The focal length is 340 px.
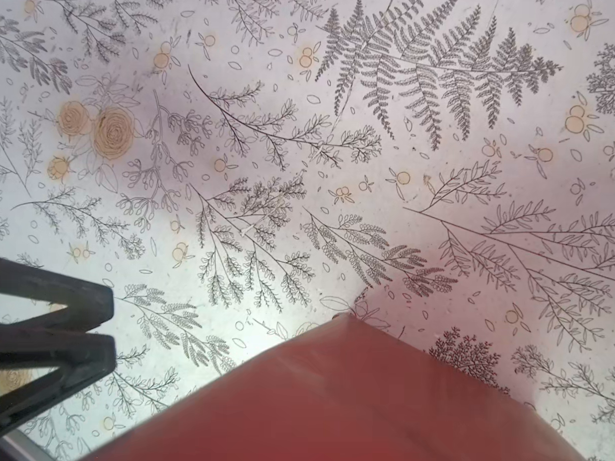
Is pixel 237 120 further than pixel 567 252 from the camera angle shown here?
Yes

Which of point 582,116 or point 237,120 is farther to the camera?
point 237,120

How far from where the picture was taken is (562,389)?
18.2 cm

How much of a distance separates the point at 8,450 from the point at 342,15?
1.329 ft

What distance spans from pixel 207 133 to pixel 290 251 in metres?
0.106

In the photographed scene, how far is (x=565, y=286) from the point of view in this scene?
187 mm

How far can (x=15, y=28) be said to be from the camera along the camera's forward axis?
332 millimetres

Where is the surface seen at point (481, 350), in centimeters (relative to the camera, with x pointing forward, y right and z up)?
(19.8, 11.1, -7.1)

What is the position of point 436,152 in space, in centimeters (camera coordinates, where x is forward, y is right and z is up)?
(21.7, 8.7, 4.8)

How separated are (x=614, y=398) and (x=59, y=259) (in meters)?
0.403

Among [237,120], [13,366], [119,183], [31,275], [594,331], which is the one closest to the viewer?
[13,366]

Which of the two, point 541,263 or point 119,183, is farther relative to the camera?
point 119,183

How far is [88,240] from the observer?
292 mm

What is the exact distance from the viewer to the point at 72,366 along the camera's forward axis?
0.124 metres

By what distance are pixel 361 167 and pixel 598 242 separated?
15.3 centimetres

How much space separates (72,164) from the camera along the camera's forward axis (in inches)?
11.92

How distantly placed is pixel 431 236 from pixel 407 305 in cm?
4.5

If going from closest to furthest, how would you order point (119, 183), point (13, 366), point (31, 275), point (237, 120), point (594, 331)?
point (13, 366) → point (31, 275) → point (594, 331) → point (237, 120) → point (119, 183)

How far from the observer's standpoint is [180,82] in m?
0.279

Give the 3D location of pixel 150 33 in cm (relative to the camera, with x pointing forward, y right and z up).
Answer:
(29.1, -12.0, 14.3)

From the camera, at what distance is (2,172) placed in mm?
323

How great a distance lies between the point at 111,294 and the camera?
0.154 metres

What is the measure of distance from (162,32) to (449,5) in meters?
0.216
